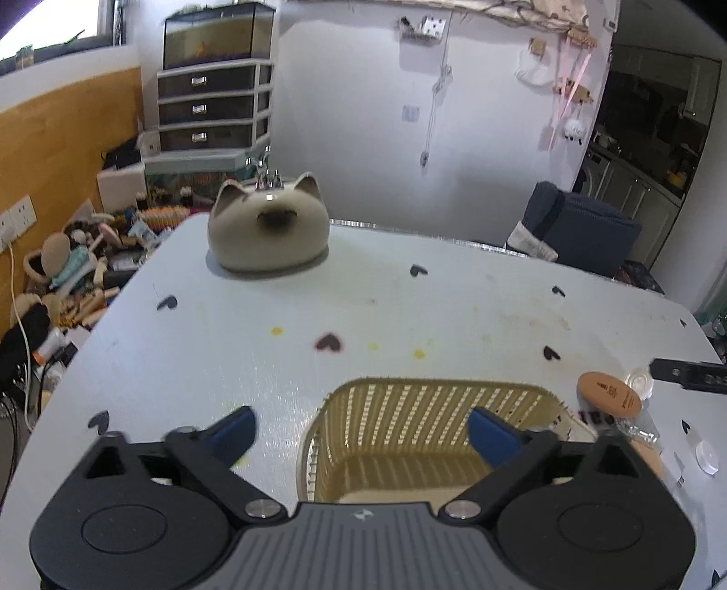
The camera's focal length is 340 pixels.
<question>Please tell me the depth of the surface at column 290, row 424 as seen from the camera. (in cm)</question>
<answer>Maybe 30.0 centimetres.</answer>
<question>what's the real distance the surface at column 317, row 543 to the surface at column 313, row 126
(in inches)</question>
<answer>About 48.2 inches, straight-line.</answer>
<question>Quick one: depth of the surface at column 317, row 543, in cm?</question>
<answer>5.0 centimetres, roughly.</answer>
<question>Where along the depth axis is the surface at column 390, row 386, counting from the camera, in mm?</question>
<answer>233 millimetres, roughly.</answer>
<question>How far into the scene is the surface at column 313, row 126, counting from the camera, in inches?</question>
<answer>39.6 inches, roughly.</answer>
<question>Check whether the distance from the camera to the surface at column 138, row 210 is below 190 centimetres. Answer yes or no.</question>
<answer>yes</answer>
